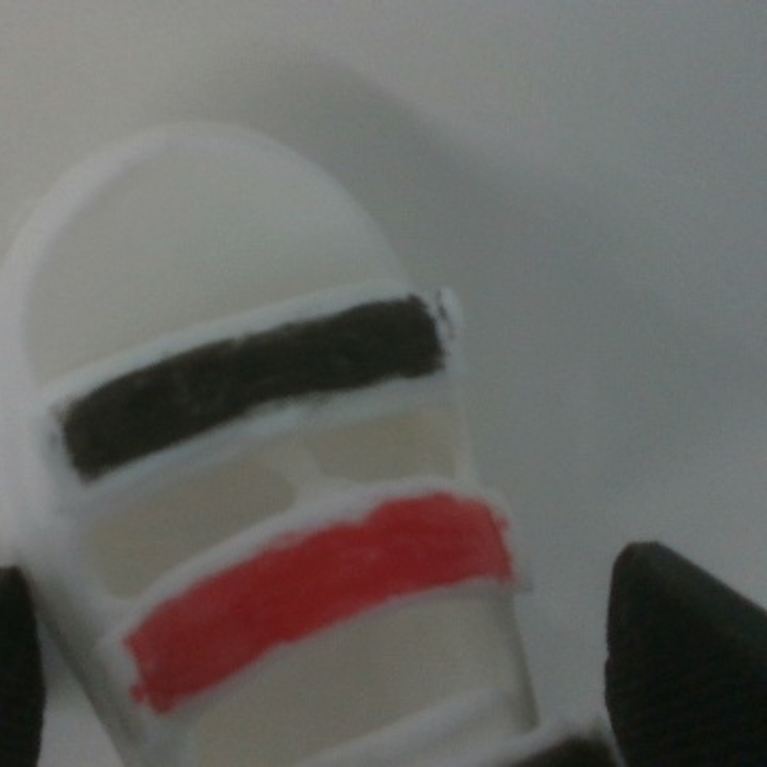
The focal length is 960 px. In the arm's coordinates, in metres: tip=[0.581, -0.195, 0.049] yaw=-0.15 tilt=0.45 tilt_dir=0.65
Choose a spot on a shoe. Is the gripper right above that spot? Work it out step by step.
Shoe: pixel (256, 491)
Going straight down, the gripper lands at: (339, 620)
Gap right in the image ≈ -0.013 m
Gap up in the image ≈ 0.019 m
Image right, in the arm's axes = (cos(yaw), sin(yaw)) = (cos(-0.15), sin(-0.15)) = (0.989, -0.149)
Image up, in the arm's axes = (-sin(yaw), cos(yaw)) = (0.149, 0.989)
Move = gap right * image right + gap up * image up = -0.013 * (0.989, -0.149) + 0.019 * (0.149, 0.989) = (-0.010, 0.021) m
Target = tip + move = (0.581, -0.195) + (-0.010, 0.021) = (0.571, -0.174) m
Length of the move = sqrt((-0.010)^2 + 0.021^2) = 0.023 m
Lined up (within 0.02 m)? 0.023 >= 0.02, so no
